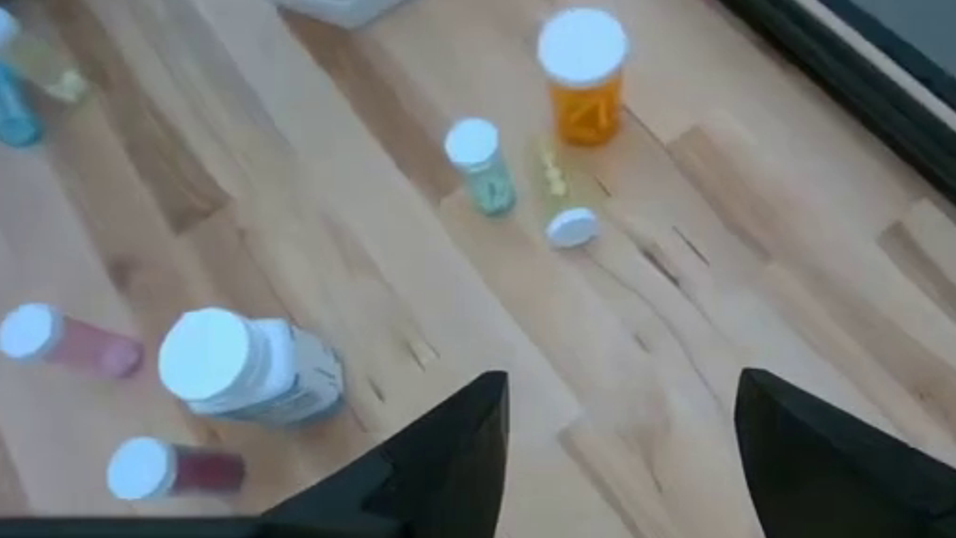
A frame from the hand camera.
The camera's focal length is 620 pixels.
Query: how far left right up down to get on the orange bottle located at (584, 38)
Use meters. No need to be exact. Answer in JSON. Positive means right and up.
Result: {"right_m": 0.00, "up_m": 0.07}
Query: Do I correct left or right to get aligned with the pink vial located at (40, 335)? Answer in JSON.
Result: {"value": "left"}
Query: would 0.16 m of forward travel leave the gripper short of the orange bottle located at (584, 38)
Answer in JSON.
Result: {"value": true}
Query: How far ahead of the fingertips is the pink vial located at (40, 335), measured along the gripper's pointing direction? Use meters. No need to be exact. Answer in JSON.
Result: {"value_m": 0.16}
